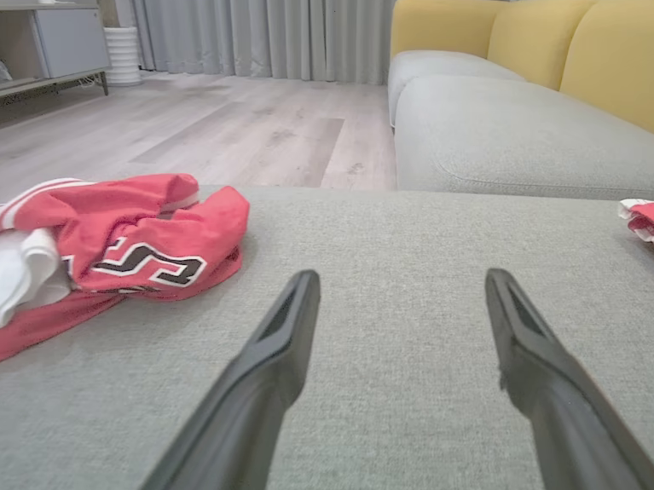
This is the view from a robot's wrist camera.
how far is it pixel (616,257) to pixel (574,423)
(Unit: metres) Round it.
The straight-line distance between pixel (616,257) and pixel (574,423) is 0.30 m.
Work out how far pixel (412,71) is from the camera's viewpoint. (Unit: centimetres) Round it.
Along the camera's viewing axis, pixel (412,71) is 171 cm out.
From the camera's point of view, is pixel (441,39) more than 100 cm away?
Yes.
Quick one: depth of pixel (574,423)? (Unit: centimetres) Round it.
The camera sees pixel (574,423) at a depth of 6 cm.
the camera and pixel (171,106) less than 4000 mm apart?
Yes.
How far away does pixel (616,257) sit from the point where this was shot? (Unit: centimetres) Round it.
Pixel (616,257) sits 29 cm from the camera.
